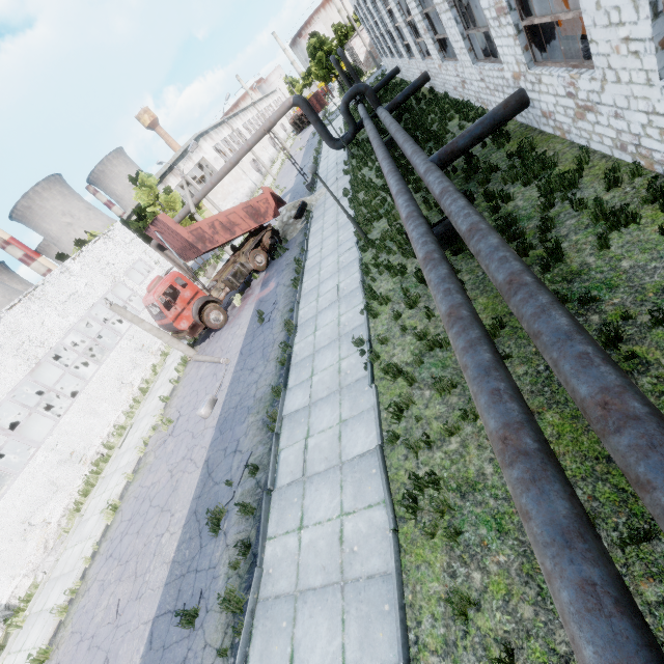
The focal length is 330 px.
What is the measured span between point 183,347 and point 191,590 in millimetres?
12747

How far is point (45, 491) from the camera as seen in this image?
49.5 ft

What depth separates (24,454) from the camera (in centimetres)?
2314

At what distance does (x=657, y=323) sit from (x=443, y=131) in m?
13.0

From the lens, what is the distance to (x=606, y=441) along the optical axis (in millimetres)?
3305

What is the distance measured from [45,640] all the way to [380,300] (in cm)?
1399

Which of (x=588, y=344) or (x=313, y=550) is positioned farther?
(x=313, y=550)

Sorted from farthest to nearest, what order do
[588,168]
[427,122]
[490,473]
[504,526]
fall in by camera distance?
[427,122], [588,168], [490,473], [504,526]

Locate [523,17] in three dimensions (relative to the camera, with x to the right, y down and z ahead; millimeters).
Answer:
(4527, -7447, 7852)

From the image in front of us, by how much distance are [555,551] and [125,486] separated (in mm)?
15283

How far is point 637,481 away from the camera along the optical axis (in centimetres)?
296

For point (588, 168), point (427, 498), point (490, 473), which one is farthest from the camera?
point (588, 168)

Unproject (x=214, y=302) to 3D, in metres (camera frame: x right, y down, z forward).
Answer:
(-6.45, -1.62, 18.17)

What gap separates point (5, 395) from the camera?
1562 centimetres

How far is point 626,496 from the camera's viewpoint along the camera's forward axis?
150 inches

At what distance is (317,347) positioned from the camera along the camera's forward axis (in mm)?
10359

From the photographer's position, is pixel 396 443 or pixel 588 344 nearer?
pixel 588 344

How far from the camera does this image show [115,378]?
20.1m

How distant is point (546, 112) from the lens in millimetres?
8945

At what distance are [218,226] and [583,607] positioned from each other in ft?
62.2

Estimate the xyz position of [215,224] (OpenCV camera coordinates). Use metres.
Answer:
(-6.25, -5.75, 17.77)

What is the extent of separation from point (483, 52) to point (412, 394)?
13.4 m
